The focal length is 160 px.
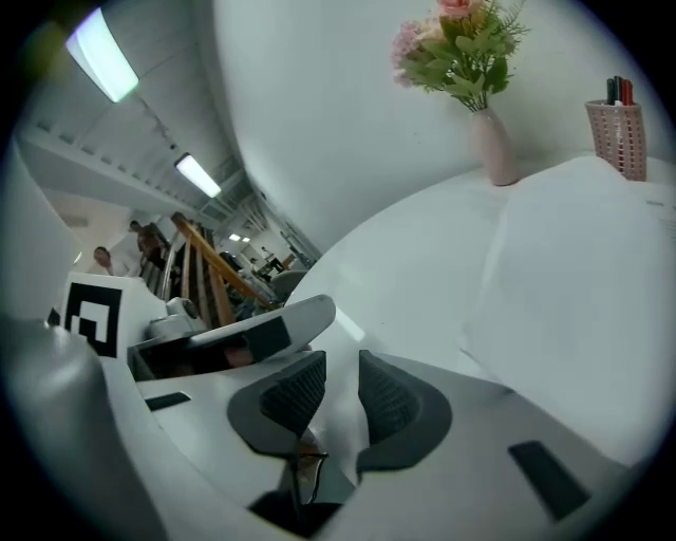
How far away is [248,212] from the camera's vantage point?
3520 mm

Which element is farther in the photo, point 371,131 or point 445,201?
point 371,131

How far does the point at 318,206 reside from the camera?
1.19 metres

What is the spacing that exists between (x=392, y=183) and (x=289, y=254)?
387.4 cm

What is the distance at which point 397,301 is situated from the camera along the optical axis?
0.634ft

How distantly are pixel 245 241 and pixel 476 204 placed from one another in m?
4.39

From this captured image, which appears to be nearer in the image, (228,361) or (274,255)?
(228,361)

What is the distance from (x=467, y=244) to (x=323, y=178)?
34.40 inches

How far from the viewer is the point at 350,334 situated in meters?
0.21

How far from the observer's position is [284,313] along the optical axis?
99 mm

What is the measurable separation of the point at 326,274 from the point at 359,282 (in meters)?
0.17

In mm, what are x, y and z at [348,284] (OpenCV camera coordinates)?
(13, 24, 310)

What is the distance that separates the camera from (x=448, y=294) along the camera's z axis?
0.15 metres

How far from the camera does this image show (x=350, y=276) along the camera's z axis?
13.06 inches

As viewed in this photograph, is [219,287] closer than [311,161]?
No

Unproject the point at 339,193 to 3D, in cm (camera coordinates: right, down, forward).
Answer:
(-0.9, -44.4, 84.6)

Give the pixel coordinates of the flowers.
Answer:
(465, 37)

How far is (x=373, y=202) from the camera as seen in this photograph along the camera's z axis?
0.70 metres
